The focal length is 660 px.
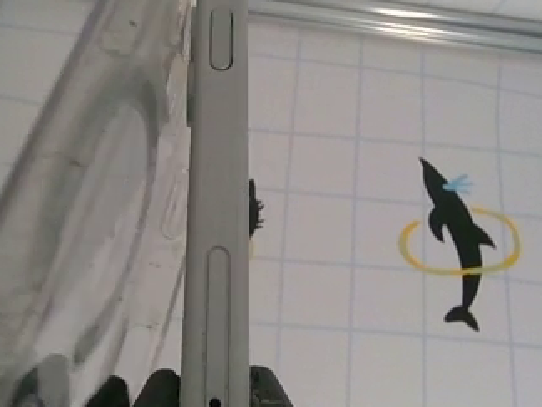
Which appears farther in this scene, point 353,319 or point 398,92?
point 398,92

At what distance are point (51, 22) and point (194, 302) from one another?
706 mm

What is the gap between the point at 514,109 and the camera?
0.80 meters

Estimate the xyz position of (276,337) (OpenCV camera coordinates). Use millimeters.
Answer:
(4, 134, 670)

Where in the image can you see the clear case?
(104, 193)

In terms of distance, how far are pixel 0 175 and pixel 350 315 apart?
1.282ft

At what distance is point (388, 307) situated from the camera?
702mm

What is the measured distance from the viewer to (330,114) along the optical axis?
0.75 meters

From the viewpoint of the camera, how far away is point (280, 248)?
0.70 metres

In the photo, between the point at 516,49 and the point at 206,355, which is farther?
the point at 516,49

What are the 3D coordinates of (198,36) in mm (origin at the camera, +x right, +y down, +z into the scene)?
(-11, -26, 101)

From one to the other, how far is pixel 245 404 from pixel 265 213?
0.62 meters

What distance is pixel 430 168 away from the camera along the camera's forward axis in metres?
0.76

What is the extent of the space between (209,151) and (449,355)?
2.143 feet

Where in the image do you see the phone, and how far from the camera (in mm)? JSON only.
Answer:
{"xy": [218, 108], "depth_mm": 99}

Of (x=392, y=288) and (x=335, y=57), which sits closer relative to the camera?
(x=392, y=288)

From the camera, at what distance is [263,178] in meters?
0.71

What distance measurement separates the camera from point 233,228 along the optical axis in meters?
0.09

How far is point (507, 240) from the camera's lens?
749 millimetres
